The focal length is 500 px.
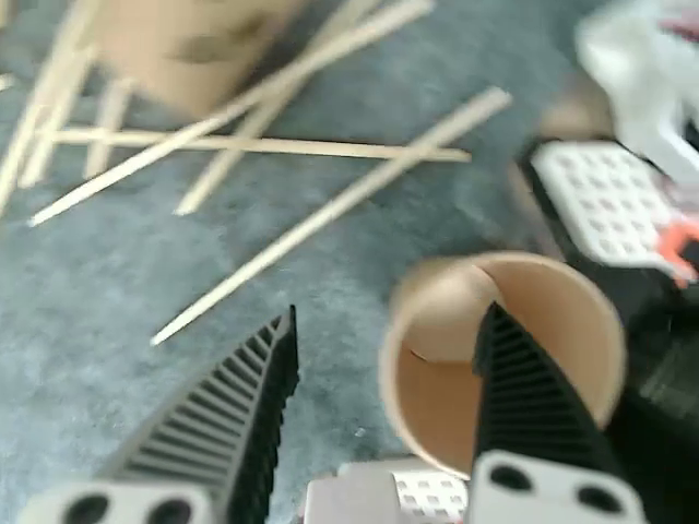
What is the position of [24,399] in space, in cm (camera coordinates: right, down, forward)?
(-15.3, 6.8, 24.1)

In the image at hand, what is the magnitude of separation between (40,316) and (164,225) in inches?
2.93

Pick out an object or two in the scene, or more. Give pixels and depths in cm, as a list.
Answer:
- upright cup (438, 349): 22.5 cm

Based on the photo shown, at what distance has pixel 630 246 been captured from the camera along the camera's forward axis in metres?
0.200

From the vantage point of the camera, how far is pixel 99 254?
0.728 ft

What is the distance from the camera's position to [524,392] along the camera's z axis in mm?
96

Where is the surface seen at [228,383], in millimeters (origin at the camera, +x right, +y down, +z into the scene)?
(-23, 25, 102)

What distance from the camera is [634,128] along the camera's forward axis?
0.188 metres

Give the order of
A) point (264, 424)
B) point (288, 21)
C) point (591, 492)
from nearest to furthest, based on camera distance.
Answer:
point (591, 492) → point (264, 424) → point (288, 21)

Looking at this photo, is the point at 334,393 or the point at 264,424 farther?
the point at 334,393

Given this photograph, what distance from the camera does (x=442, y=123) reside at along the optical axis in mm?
204

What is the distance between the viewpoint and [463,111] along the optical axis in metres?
0.202

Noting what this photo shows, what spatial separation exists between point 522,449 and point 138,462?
0.064 m

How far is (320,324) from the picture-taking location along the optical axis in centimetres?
22.8

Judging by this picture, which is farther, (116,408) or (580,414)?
(116,408)

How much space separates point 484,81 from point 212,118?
11.1cm

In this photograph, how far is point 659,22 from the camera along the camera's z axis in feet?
0.581

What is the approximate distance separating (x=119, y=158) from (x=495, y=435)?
0.615ft
